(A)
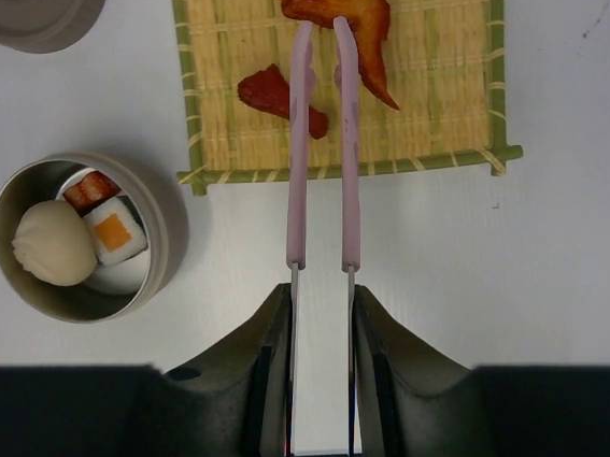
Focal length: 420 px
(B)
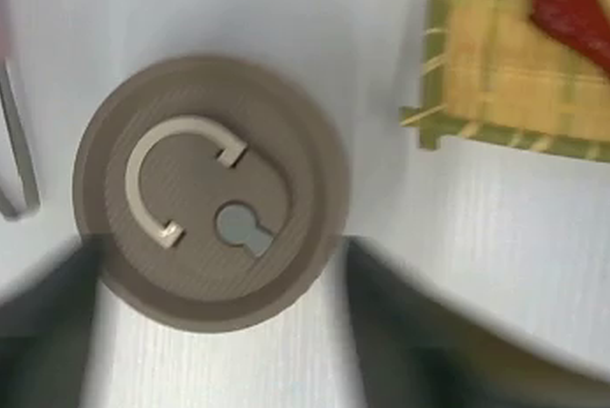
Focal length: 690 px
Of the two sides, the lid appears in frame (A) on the left.
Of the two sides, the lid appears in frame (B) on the left.
